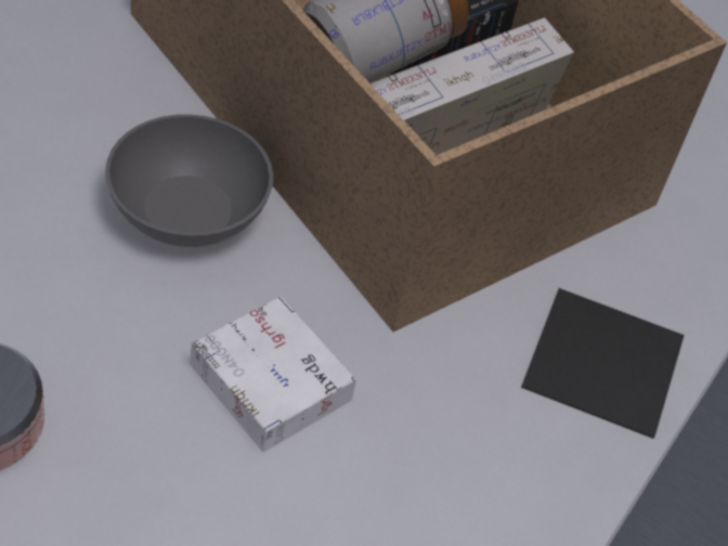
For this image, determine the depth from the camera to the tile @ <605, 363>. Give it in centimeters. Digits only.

99.3

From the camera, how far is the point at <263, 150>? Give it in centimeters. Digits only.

102.9

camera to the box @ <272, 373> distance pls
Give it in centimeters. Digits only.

92.1

